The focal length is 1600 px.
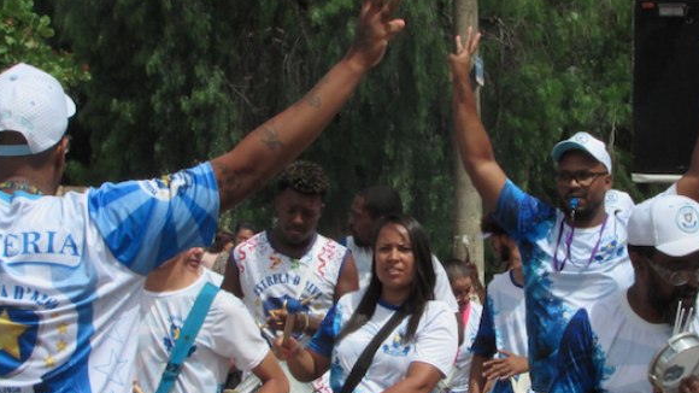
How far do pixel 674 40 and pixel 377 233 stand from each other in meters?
4.66

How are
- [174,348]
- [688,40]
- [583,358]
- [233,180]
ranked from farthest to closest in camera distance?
[688,40]
[174,348]
[583,358]
[233,180]

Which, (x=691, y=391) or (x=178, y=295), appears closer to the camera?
(x=691, y=391)

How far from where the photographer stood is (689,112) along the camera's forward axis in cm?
1167

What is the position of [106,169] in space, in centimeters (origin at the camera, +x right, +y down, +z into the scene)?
(-362, -41, 2415)

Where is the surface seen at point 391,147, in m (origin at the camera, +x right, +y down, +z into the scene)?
(0.56, -0.66, 21.70)

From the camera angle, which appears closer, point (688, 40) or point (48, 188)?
point (48, 188)

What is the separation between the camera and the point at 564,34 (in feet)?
75.5

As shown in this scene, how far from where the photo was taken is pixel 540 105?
72.6 feet

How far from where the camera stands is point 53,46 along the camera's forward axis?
26885 mm

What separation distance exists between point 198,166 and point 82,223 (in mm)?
321

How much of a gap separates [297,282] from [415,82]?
13.0 meters

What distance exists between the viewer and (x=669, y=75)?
461 inches

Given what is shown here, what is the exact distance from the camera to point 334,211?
22.3 metres

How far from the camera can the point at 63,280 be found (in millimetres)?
4035

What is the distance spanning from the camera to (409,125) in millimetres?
21653

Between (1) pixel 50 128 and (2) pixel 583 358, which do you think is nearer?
(1) pixel 50 128

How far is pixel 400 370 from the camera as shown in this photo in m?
7.56

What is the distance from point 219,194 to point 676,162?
8182 mm

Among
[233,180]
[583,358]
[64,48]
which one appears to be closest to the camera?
[233,180]

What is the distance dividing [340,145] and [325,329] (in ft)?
47.8

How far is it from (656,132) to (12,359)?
8.40m

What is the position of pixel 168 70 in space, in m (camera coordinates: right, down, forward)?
(-2.56, -1.78, 22.82)
